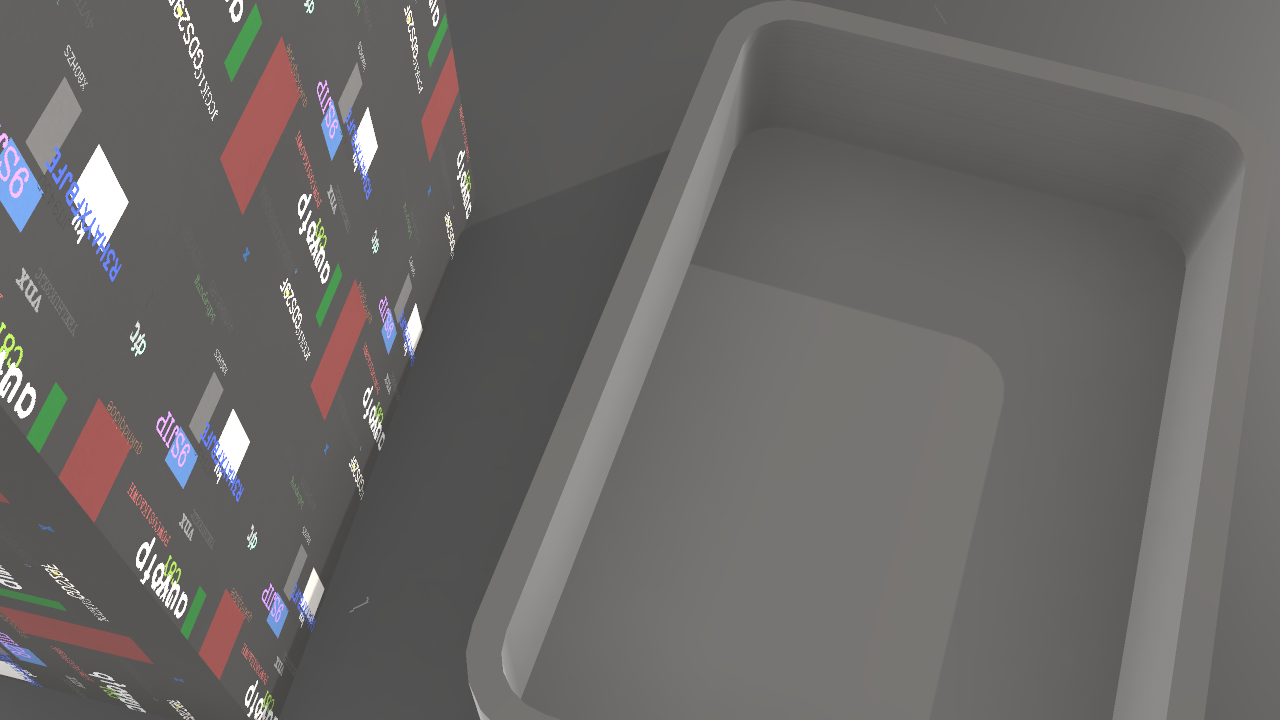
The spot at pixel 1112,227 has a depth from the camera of 391mm.
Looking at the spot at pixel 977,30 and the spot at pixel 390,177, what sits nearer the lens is the spot at pixel 390,177.
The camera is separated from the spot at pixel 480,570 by 341mm.
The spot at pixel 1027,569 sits 338mm from the camera.
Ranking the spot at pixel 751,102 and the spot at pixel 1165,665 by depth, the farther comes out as the spot at pixel 751,102.
